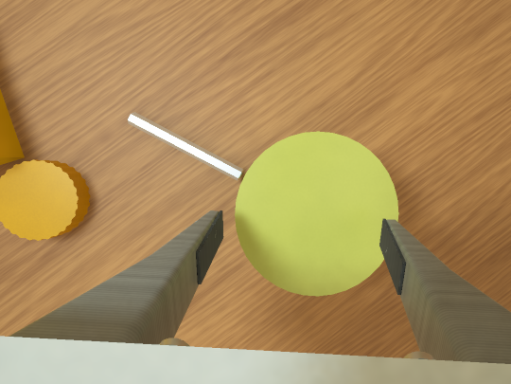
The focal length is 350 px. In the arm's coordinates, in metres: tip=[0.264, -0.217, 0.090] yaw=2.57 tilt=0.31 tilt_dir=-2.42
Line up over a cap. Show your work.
Cap: pixel (42, 199)
Going straight down, the gripper lands at: (299, 222)
Error right in the picture ≈ -0.124 m
Error up in the picture ≈ -0.003 m
Picture right, in the arm's axes = (cos(yaw), sin(yaw)) = (cos(2.57), sin(2.57)) = (-0.841, 0.541)
Picture up, in the arm's axes = (-sin(yaw), cos(yaw)) = (-0.541, -0.841)
Move = error right * picture right + error up * picture up = -0.124 * (-0.841, 0.541) + (-0.003) * (-0.541, -0.841) = (0.106, -0.065) m
Goal = tip + move = (0.264, -0.217) + (0.106, -0.065) = (0.370, -0.282) m
Length of the move = sqrt(0.106^2 + (-0.065)^2) = 0.124 m
Lined up already (within 0.02 m)? 0.124 >= 0.02, so no
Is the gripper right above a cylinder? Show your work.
Cylinder: pixel (314, 212)
Going straight down, the gripper lands at: (299, 222)
Error right in the picture ≈ 0.006 m
Error up in the picture ≈ 0.004 m
Picture right, in the arm's axes = (cos(yaw), sin(yaw)) = (cos(2.57), sin(2.57)) = (-0.841, 0.541)
Picture up, in the arm's axes = (-sin(yaw), cos(yaw)) = (-0.541, -0.841)
Move = error right * picture right + error up * picture up = 0.006 * (-0.841, 0.541) + 0.004 * (-0.541, -0.841) = (-0.007, 0.000) m
Goal = tip + move = (0.264, -0.217) + (-0.007, 0.000) = (0.257, -0.217) m
Length of the move = sqrt((-0.007)^2 + 0.000^2) = 0.007 m
Lined up (within 0.02 m)? 0.007 < 0.02, so yes
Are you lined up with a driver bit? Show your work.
Driver bit: pixel (185, 146)
Going straight down, the gripper lands at: (299, 222)
Error right in the picture ≈ -0.058 m
Error up in the picture ≈ 0.028 m
Picture right, in the arm's axes = (cos(yaw), sin(yaw)) = (cos(2.57), sin(2.57)) = (-0.841, 0.541)
Picture up, in the arm's axes = (-sin(yaw), cos(yaw)) = (-0.541, -0.841)
Move = error right * picture right + error up * picture up = -0.058 * (-0.841, 0.541) + 0.028 * (-0.541, -0.841) = (0.034, -0.055) m
Goal = tip + move = (0.264, -0.217) + (0.034, -0.055) = (0.298, -0.272) m
Length of the move = sqrt(0.034^2 + (-0.055)^2) = 0.065 m
Lined up (within 0.02 m)? 0.065 >= 0.02, so no
